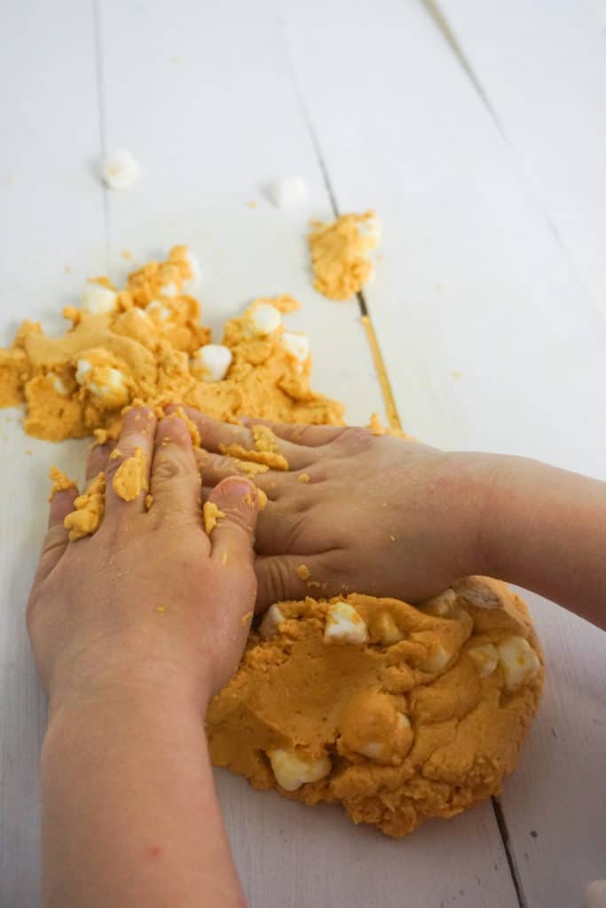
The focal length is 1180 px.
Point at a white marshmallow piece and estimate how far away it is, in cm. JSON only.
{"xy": [296, 769], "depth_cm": 37.1}
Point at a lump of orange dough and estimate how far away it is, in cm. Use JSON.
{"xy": [384, 706], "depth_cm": 37.0}
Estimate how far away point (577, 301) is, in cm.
53.0
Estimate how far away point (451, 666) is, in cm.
38.5
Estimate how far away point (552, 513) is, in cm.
37.6
